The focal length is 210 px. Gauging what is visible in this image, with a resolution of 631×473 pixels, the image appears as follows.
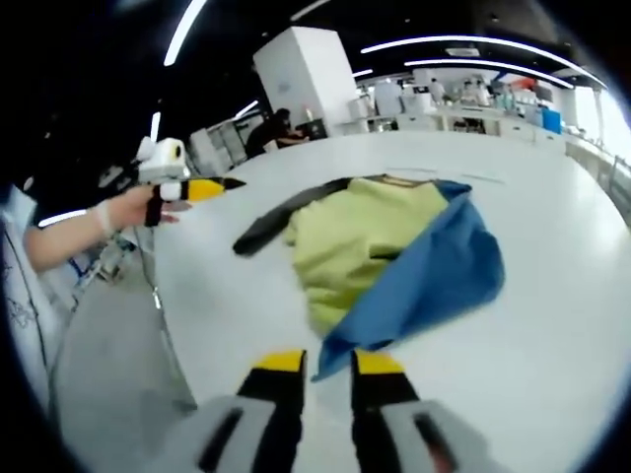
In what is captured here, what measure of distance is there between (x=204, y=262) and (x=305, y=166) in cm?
50.3

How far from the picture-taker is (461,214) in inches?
8.91

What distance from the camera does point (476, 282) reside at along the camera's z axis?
0.539ft

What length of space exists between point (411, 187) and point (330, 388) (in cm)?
33.7

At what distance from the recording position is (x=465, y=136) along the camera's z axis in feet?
1.98

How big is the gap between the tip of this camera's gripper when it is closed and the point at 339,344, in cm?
1.1

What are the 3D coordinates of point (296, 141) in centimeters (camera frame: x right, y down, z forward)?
(-37.2, -145.1, 235.9)

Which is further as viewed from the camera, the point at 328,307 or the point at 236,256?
the point at 236,256

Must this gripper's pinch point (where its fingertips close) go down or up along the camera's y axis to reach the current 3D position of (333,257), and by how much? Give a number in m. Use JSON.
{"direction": "up", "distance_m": 0.052}

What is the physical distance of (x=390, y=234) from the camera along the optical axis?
24.8 centimetres

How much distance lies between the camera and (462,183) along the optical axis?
1.059 feet

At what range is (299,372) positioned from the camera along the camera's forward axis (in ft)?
0.30

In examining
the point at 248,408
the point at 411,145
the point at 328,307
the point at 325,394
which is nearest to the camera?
the point at 248,408

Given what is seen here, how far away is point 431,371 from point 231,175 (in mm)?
1448

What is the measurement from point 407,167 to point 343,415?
502 mm

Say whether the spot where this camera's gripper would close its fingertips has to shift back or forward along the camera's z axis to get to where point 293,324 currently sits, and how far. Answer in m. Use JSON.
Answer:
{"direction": "forward", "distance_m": 0.076}

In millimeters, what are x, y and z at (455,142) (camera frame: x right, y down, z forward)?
(455, -394, 545)

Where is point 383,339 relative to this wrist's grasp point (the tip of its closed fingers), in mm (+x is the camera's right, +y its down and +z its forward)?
(33, 10, 19)

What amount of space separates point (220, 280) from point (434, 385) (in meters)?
0.33

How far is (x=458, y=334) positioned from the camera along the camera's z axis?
136 millimetres

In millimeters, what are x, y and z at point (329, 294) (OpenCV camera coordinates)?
(4, 37, 188)

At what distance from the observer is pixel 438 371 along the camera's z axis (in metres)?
0.12

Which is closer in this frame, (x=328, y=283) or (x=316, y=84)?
(x=328, y=283)

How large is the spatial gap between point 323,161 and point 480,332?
0.69 meters

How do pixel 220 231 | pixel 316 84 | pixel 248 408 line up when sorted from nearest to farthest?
pixel 248 408
pixel 220 231
pixel 316 84

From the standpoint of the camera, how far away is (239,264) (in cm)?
32.6

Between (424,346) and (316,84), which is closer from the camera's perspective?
(424,346)
